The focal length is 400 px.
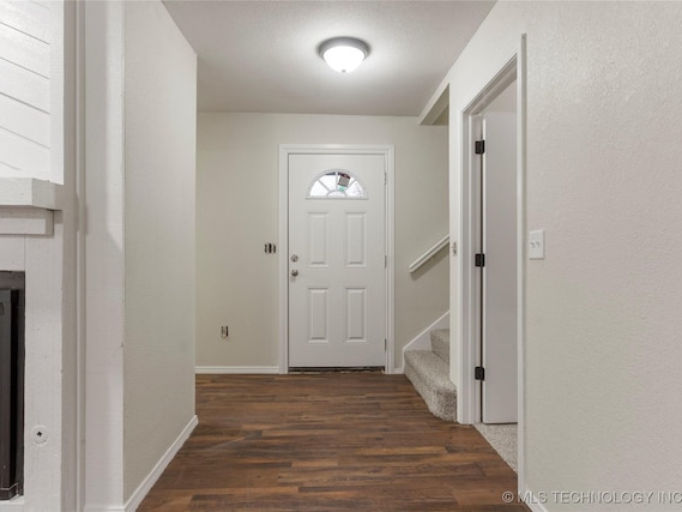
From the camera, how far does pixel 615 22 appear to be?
45.3 inches

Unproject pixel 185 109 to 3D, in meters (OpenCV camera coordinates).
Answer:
(-0.89, -0.84, 2.27)

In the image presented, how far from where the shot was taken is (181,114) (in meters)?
2.21

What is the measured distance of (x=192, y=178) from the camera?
241cm

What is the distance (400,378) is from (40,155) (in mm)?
2921

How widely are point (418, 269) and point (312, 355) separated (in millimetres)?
1241

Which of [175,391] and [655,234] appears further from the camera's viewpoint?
[175,391]

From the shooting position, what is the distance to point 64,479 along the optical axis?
4.76 ft

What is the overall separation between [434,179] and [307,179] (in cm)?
116

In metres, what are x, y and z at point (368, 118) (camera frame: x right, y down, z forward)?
(0.25, -1.25, 3.58)

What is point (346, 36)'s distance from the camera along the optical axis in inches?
89.9

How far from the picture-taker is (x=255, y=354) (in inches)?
139

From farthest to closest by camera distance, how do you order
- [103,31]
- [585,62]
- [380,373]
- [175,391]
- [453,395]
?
[380,373] > [453,395] > [175,391] > [103,31] > [585,62]

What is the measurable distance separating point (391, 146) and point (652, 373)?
289 centimetres

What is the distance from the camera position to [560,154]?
143 centimetres

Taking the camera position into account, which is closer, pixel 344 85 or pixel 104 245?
pixel 104 245

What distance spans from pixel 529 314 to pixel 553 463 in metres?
0.56

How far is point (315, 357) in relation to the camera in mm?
3561

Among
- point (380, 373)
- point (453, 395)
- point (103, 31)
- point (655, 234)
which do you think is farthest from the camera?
point (380, 373)

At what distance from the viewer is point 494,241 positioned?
242cm

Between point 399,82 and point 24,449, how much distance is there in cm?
291

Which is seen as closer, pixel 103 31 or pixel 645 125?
pixel 645 125

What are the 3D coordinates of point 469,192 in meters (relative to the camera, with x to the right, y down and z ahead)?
(0.78, -0.39, 2.43)
